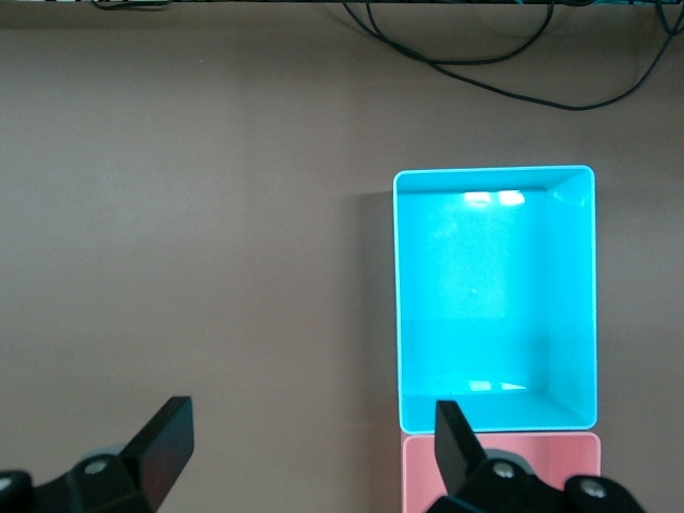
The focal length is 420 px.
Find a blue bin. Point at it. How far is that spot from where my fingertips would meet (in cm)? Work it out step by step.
Where the fingertips would meet: at (317, 408), depth ≈ 16.4 cm
Blue bin: at (495, 245), depth ≈ 59.3 cm
Ahead = object depth − fingertip depth = 59.3 − 16.4 = 42.9 cm
Right of the fingertips ≈ 22.7 cm
Down from the fingertips ≈ -7.8 cm
Straight-line distance = √(ahead² + right² + down²) = √(42.9² + 22.7² + (-7.8)²) = 49.2 cm
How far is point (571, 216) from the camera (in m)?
0.532
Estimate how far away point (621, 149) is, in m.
0.586
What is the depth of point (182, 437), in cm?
14.1
